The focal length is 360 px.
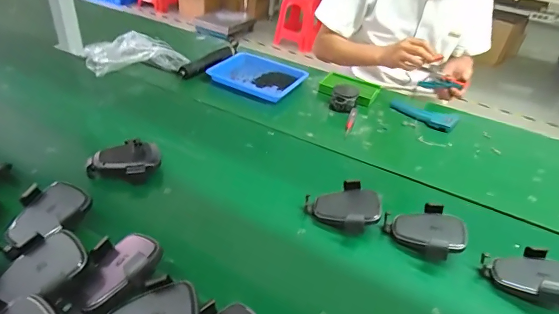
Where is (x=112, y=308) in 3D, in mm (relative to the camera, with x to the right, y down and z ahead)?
(-181, 164, 393)

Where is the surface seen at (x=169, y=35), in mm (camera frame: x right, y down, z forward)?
(-362, -399, 1195)

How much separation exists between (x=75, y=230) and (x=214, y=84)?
530mm

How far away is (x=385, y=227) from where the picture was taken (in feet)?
1.85

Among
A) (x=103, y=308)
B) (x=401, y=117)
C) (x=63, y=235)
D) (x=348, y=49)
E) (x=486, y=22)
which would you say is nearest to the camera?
(x=103, y=308)

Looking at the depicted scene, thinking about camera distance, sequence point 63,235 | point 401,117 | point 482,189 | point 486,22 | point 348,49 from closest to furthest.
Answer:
point 63,235 → point 482,189 → point 401,117 → point 348,49 → point 486,22

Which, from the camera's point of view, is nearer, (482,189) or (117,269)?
(117,269)

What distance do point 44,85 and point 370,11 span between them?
933 mm

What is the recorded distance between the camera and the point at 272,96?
0.88 metres

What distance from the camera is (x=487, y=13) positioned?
3.703 feet

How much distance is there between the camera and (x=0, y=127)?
97.6 cm

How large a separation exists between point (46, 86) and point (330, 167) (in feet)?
2.61

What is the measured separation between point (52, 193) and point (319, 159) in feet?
1.47

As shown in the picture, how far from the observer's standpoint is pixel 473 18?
3.719ft

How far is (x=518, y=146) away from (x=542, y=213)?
222 mm

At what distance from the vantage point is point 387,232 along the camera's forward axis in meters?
0.57

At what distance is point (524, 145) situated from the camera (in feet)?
2.71

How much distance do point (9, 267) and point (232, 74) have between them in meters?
0.68

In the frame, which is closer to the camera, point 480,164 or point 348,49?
point 480,164

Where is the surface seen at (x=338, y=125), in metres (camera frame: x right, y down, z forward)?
(0.132, -0.071, 0.819)

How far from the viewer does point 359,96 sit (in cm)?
89.5

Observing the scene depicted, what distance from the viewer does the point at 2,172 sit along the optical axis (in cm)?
55.9

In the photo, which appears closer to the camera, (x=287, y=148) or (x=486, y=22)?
(x=287, y=148)
